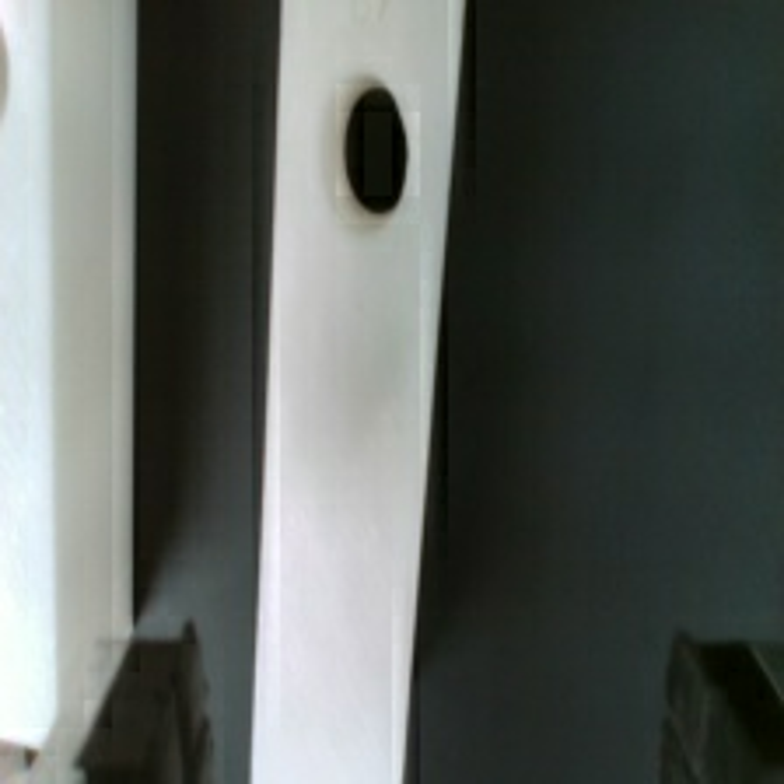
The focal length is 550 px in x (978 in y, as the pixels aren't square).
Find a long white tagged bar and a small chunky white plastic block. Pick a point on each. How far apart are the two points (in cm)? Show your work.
Long white tagged bar: pixel (355, 288), depth ≈ 9.9 cm
Small chunky white plastic block: pixel (68, 68), depth ≈ 10.5 cm
Offset in the image plane ≈ 6.0 cm
Depth offset = 10.5 − 9.9 = 0.6 cm
Distance = √(offset in the image plane² + depth offset²) = √(6.0² + 0.6²) = 6.0 cm
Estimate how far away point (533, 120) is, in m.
0.122
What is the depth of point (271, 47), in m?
0.123
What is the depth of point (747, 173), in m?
0.122
